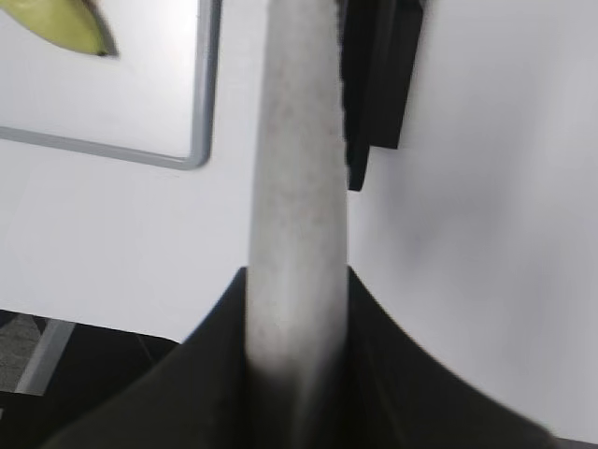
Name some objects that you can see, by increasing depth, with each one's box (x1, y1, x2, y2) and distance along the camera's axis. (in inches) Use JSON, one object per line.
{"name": "yellow-green banana", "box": [0, 0, 107, 55], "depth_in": 9.0}
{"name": "white tray", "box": [0, 0, 221, 169], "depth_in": 10.4}

